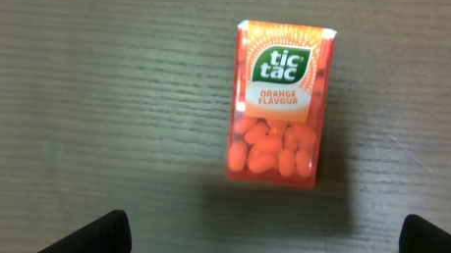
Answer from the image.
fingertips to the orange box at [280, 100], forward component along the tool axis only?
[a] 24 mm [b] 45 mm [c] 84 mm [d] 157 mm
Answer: b
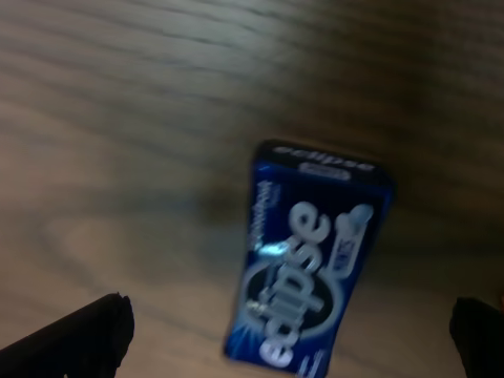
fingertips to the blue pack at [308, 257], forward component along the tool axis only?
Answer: 9 mm
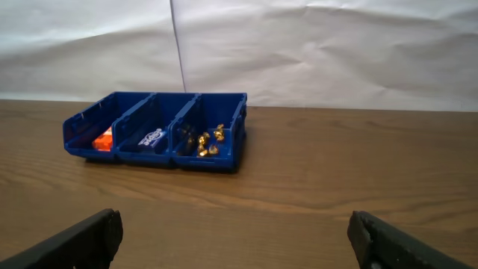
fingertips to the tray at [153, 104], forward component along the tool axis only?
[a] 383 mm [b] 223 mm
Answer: a
